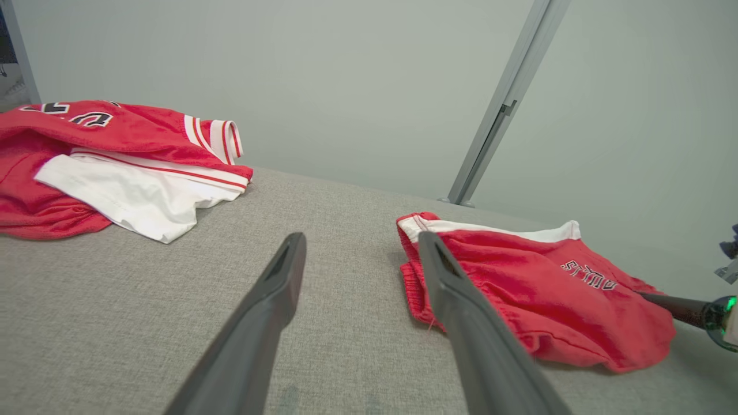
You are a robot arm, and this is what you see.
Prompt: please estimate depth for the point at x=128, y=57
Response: Somewhere near 54.0 centimetres.

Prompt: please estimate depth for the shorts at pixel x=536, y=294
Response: Somewhere near 21.6 centimetres.

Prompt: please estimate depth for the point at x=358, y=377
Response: Somewhere near 17.4 centimetres.

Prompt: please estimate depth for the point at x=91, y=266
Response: Somewhere near 19.5 centimetres.

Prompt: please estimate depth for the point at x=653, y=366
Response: Somewhere near 23.3 centimetres.

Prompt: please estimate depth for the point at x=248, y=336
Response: Somewhere near 6.6 centimetres.

